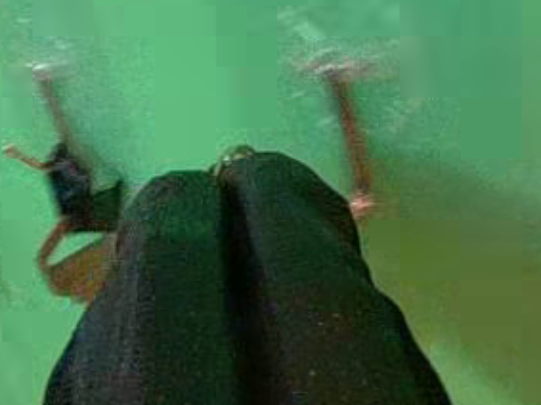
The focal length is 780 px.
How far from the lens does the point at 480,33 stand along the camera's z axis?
3.78 inches

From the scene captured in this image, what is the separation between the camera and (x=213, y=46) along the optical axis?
0.417 feet

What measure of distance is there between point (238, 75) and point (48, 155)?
81 mm

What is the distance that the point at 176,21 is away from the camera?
0.131 meters

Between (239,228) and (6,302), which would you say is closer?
(239,228)

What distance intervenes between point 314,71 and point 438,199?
2.5 cm

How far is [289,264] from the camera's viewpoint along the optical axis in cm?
7.4

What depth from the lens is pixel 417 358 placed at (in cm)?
7.1

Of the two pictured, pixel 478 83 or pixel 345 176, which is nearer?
pixel 478 83

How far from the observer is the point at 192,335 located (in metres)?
0.066

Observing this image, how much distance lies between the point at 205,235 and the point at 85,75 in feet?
0.309

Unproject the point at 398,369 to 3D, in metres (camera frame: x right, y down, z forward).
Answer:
(0.010, 0.013, 0.067)

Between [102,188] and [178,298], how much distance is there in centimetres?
10.8

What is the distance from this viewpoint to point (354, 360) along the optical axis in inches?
2.60

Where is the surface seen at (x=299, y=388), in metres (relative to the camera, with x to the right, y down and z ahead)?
(0.002, 0.014, 0.063)

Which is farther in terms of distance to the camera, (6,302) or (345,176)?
(6,302)

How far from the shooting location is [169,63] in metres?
0.138

